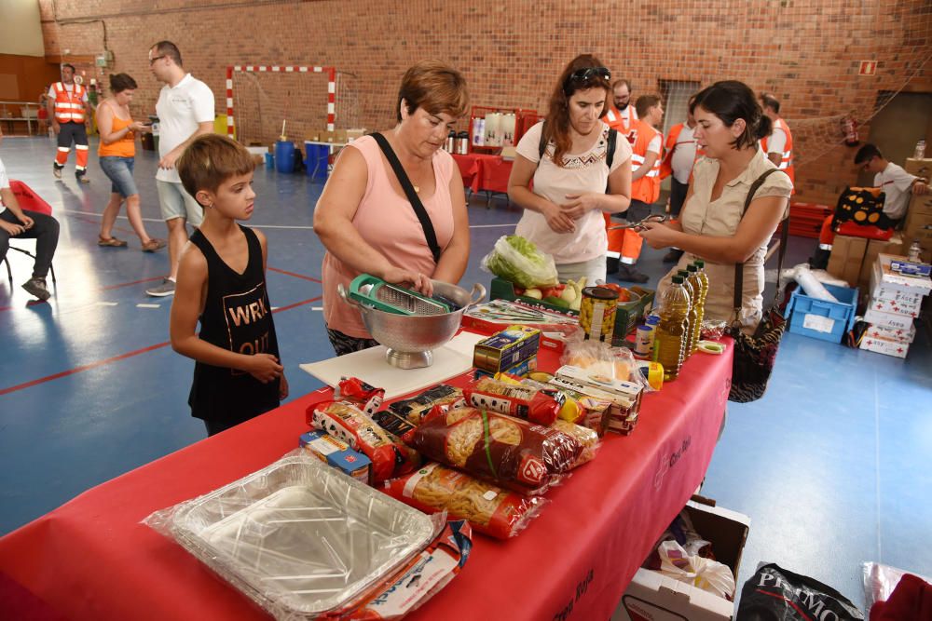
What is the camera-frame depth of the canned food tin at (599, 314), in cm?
189.6
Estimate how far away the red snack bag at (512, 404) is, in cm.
131.3
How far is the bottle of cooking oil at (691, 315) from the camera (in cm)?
195.9
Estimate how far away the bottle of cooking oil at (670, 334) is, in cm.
180.9
